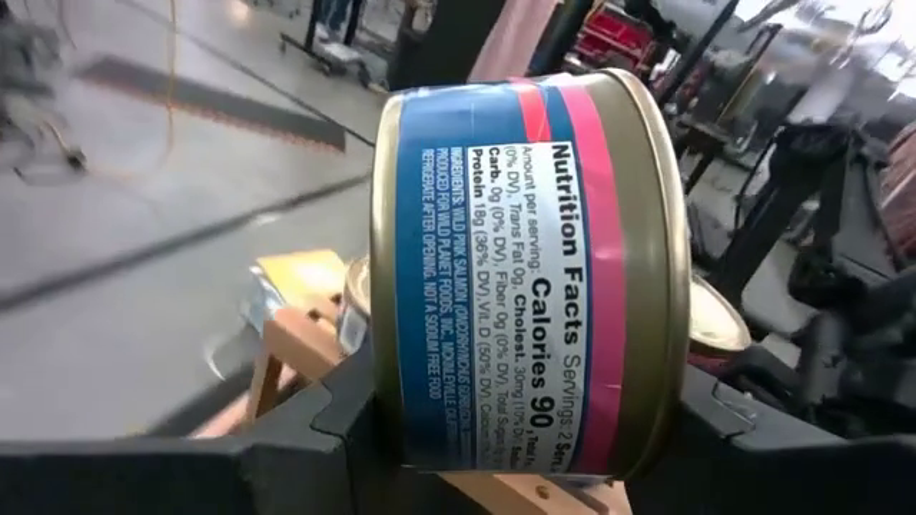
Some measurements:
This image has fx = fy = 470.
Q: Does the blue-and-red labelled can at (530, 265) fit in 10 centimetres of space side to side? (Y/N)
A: Y
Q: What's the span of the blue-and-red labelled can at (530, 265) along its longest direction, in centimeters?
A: 6.4 centimetres
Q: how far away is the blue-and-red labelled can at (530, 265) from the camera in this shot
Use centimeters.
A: 6.1 centimetres
